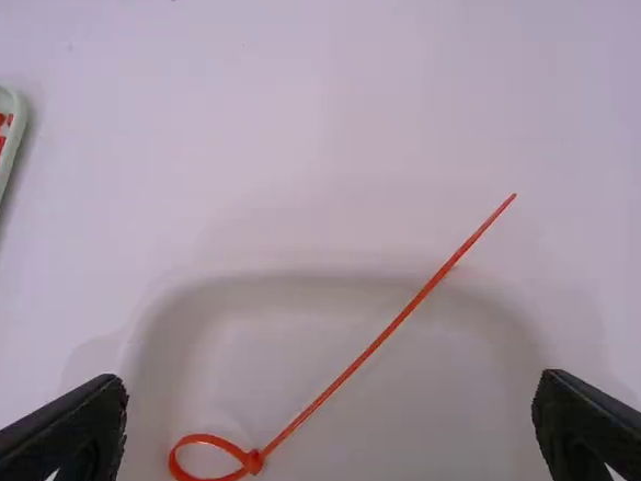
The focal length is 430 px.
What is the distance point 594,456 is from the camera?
75 millimetres

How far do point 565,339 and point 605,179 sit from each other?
9.5 centimetres

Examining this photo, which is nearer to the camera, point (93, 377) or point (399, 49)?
point (93, 377)

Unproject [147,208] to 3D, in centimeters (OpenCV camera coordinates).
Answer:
(-10.5, -1.9, 26.2)

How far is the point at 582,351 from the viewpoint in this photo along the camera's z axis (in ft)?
0.667

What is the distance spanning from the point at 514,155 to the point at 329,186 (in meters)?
0.109

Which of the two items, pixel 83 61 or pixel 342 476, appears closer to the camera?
pixel 342 476

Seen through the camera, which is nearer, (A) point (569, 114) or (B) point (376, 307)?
(B) point (376, 307)

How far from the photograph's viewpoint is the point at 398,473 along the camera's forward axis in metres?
0.192

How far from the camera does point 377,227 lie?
0.785ft

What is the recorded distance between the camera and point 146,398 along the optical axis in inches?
7.73

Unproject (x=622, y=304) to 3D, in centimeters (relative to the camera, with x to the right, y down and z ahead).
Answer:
(15.0, 3.2, 20.9)

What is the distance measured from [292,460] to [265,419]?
0.89 inches

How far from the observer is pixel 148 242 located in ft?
0.831

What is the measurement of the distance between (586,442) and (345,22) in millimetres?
293

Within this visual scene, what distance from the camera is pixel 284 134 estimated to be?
0.269 meters

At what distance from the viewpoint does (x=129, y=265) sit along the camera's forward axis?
0.249 meters

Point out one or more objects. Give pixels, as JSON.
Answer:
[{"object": "looped tie", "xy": [366, 354]}]
